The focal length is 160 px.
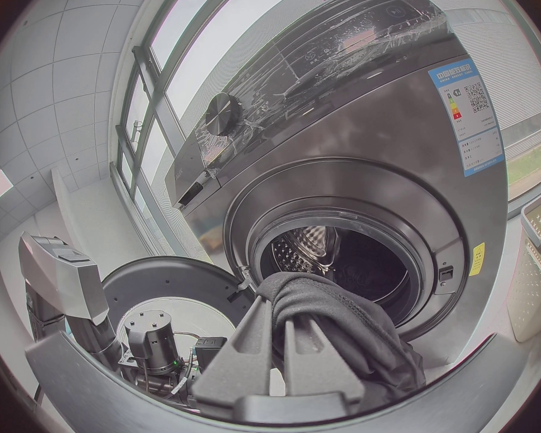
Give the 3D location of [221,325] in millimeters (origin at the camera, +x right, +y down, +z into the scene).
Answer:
(-112, 248, 309)

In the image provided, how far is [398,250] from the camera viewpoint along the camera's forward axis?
16.5 centimetres

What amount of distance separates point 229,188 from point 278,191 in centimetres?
8.6

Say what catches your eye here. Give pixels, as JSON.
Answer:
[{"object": "cloth", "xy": [346, 320]}]

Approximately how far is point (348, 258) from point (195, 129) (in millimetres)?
526

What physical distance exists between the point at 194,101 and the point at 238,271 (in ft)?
4.360

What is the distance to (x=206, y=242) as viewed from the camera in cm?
38.6

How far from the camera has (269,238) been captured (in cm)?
26.5

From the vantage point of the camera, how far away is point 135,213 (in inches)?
105.27

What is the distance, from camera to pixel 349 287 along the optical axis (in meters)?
0.409

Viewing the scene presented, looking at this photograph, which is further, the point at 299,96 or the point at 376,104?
the point at 299,96

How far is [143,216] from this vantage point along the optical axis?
2.749 metres

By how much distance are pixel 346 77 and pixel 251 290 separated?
0.431 meters

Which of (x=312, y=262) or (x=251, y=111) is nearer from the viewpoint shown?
(x=251, y=111)

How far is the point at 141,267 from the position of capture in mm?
260

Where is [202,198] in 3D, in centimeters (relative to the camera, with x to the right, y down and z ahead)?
(-13.8, -3.6, 30.3)

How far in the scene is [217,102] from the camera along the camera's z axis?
0.177 m
